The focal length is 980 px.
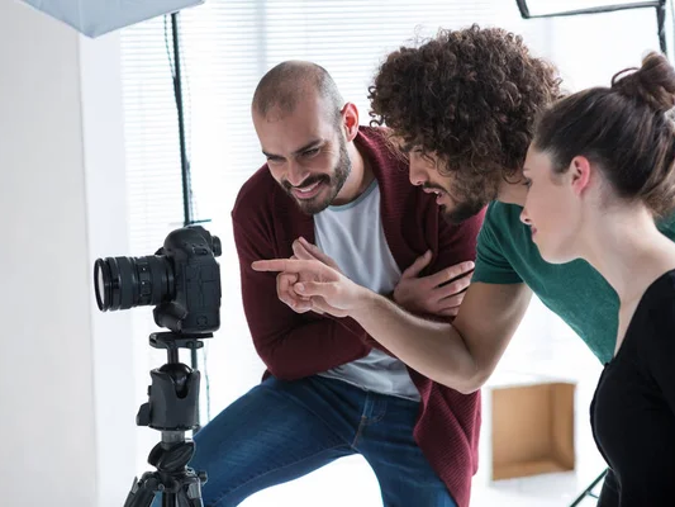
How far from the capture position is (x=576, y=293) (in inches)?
66.1

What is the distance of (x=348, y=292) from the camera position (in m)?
1.75

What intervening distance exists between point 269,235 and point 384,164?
281 mm

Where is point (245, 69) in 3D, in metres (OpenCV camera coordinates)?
(-0.29, -0.59, 3.13)

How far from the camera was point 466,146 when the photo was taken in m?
1.66

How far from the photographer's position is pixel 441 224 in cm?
197

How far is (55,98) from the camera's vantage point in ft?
9.01

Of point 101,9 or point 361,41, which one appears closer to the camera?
point 101,9

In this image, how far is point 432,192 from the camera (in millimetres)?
1777

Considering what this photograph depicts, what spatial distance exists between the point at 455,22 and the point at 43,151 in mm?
1444

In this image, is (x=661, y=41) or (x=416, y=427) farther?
(x=661, y=41)

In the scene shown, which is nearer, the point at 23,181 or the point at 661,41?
the point at 661,41

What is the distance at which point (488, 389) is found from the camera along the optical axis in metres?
3.21

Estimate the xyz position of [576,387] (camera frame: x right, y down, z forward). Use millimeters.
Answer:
(779, 435, 3189)

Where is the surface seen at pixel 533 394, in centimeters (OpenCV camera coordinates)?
(65, 47, 325)

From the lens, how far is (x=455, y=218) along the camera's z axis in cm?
174

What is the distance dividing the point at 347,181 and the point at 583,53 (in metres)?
1.78

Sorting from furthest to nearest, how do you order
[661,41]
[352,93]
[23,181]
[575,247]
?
1. [352,93]
2. [23,181]
3. [661,41]
4. [575,247]

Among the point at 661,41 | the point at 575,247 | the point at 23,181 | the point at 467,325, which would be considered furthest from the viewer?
the point at 23,181

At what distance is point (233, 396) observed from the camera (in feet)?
10.6

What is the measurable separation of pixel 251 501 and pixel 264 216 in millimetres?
1275

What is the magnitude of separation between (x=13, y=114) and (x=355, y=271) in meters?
1.24

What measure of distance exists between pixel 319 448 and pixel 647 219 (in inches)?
37.7
